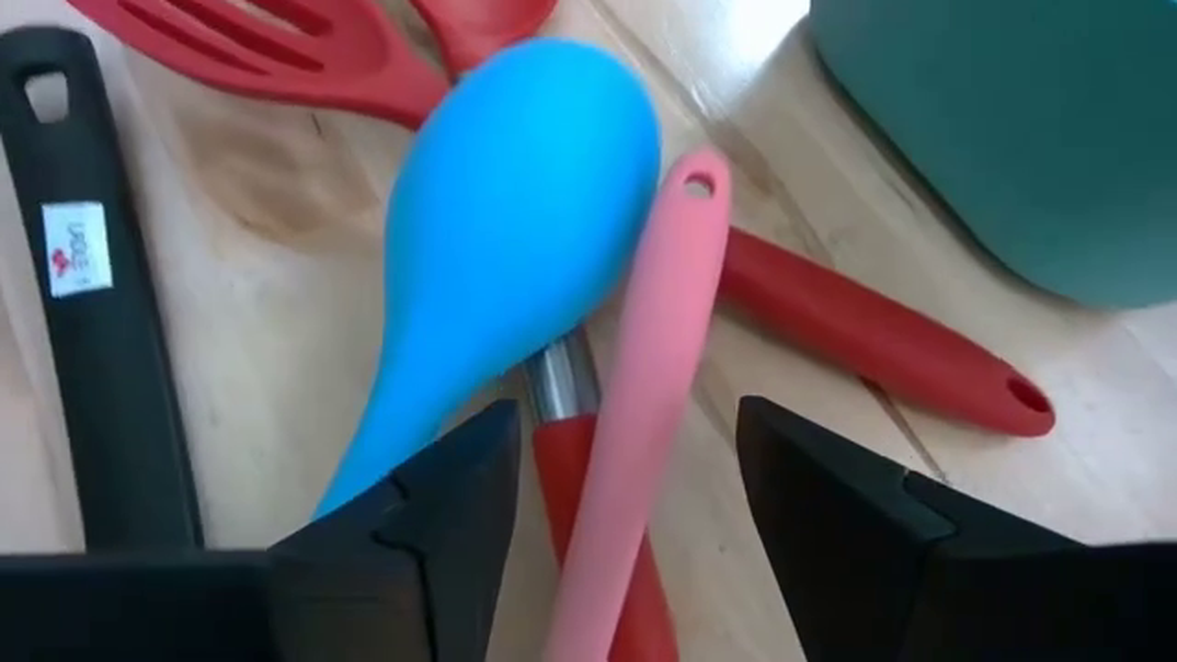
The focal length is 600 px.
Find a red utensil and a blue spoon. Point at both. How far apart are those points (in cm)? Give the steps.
Red utensil: pixel (832, 315), depth ≈ 14.9 cm
Blue spoon: pixel (528, 173), depth ≈ 11.8 cm
Offset across the image ≈ 7.8 cm
Depth offset = 14.9 − 11.8 = 3.1 cm
Straight-line distance = √(offset across the image² + depth offset²) = √(7.8² + 3.1²) = 8.4 cm
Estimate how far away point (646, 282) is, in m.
0.115
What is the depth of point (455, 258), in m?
0.114
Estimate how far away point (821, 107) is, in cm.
19.9
